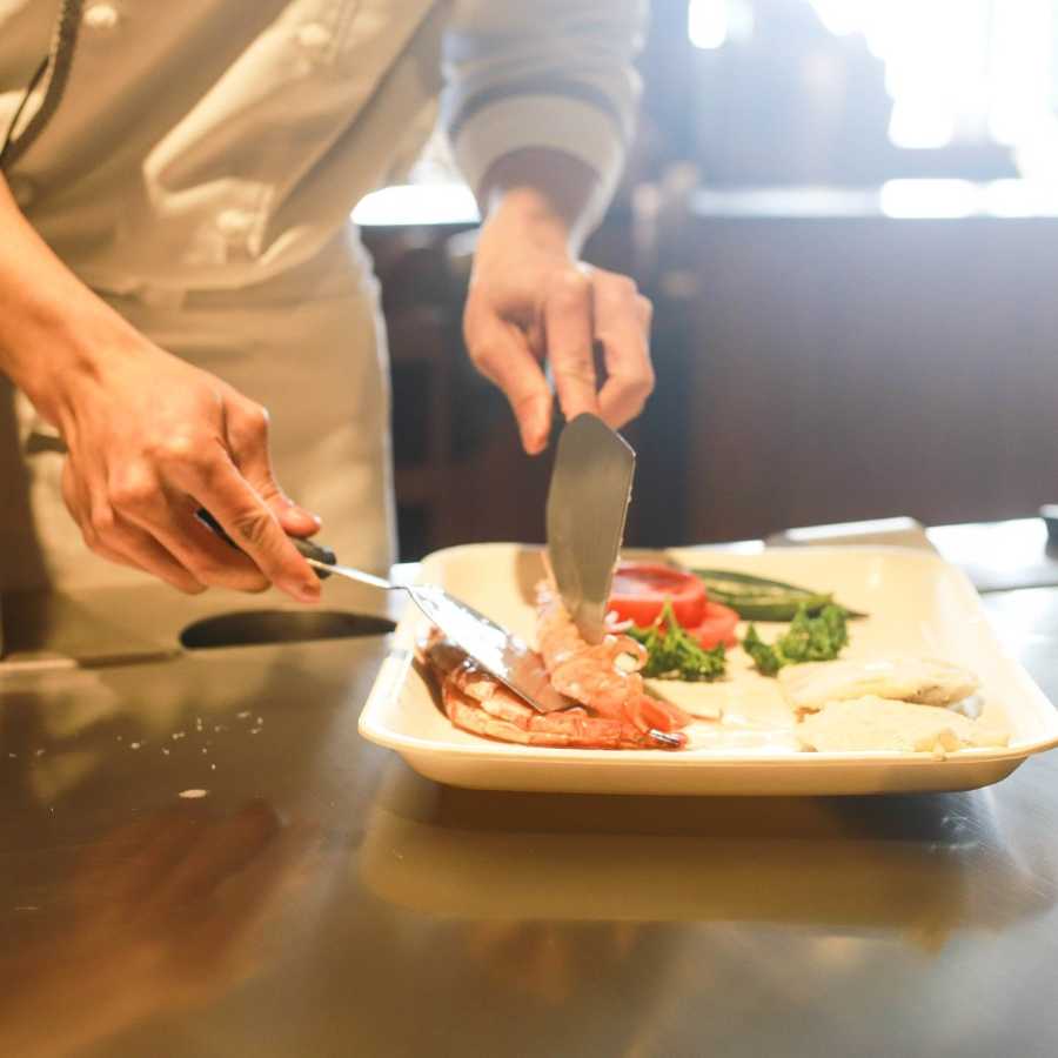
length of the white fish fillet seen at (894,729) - 82 mm.
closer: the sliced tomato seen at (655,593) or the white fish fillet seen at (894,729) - The white fish fillet.
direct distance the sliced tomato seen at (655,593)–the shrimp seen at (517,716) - 217 mm.
